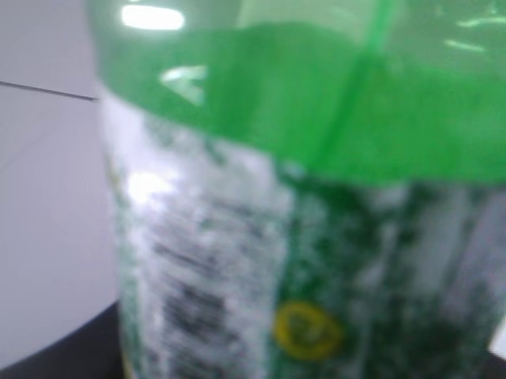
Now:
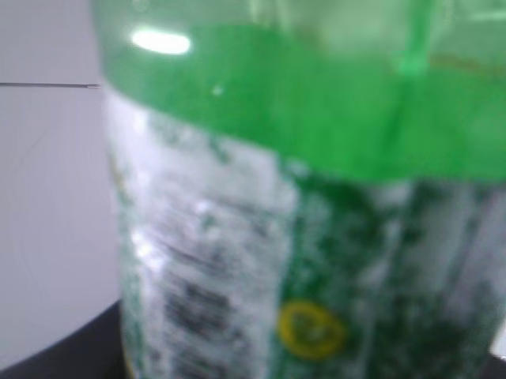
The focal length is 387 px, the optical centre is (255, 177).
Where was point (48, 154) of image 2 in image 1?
[40, 159]
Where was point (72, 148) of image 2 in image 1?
[65, 157]
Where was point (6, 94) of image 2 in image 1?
[10, 94]
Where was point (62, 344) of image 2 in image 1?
on the gripper
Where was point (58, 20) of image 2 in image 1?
[77, 33]
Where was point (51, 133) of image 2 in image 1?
[47, 138]
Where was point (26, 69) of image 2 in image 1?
[35, 73]
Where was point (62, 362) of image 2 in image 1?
on the gripper
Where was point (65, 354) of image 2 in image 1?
on the gripper
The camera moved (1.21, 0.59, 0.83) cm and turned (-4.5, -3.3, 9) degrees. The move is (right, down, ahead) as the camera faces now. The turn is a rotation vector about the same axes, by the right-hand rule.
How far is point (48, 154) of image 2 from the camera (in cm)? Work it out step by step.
Match in image 1: (40, 159)
Lens distortion: small
Corrected for the turn = (40, 159) rotated by (4.5, 3.3, -9) degrees = (65, 161)
Disparity in x = 65 - 48 = 17 px
Pixels from centre = 65 - 255 = -190 px
Depth = (focal length * move right - pixels from centre * move ahead) / disparity = (387 * 1.21 - (-190) * 0.83) / 17 = (468.27 - (-157.7)) / 17 = 625.97 / 17 = 36.8 cm
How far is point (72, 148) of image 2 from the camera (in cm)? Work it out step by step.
Match in image 1: (65, 157)
Lens distortion: small
Corrected for the turn = (65, 157) rotated by (4.5, 3.3, -9) degrees = (88, 155)
Disparity in x = 88 - 72 = 16 px
Pixels from centre = 88 - 255 = -167 px
Depth = (focal length * move right - pixels from centre * move ahead) / disparity = (387 * 1.21 - (-167) * 0.83) / 16 = (468.27 - (-138.61)) / 16 = 606.88 / 16 = 37.9 cm
